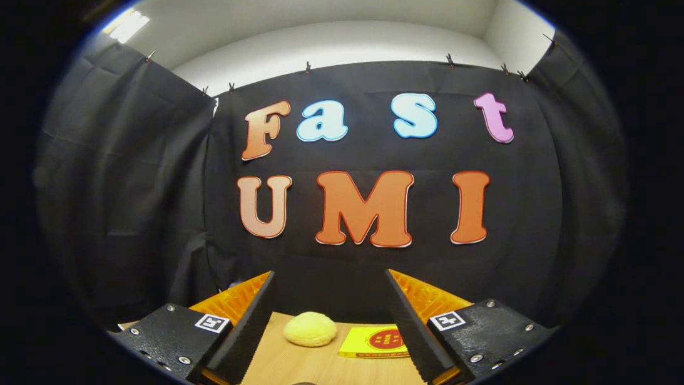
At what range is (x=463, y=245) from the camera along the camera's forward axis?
0.683 meters

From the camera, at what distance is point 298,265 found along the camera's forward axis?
0.836m

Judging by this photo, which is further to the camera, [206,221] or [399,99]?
[206,221]

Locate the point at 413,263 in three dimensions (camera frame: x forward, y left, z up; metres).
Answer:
(0.722, -0.279, -0.317)

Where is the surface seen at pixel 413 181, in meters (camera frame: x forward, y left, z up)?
(0.764, -0.280, 0.046)

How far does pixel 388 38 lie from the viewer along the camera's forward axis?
0.942 metres

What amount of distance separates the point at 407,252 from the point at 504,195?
501mm

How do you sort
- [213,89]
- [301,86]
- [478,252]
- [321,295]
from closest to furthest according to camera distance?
[478,252]
[321,295]
[301,86]
[213,89]

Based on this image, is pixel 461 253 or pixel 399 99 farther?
pixel 399 99

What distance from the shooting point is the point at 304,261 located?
832 millimetres

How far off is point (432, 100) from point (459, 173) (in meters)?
0.402

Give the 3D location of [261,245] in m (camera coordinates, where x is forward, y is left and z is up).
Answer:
(0.900, 0.383, -0.291)

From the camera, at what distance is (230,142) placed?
105.5 cm

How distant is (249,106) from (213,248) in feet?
3.240

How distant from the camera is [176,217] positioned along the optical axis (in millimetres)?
838

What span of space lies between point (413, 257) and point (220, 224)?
0.987 metres

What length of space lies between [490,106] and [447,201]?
602 mm

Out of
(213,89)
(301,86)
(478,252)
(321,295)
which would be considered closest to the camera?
(478,252)

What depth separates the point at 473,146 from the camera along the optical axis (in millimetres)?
722

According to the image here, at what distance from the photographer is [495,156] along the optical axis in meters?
0.690

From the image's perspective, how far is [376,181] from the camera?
800 millimetres

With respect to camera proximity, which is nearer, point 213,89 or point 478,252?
point 478,252

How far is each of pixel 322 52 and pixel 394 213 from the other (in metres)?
1.198
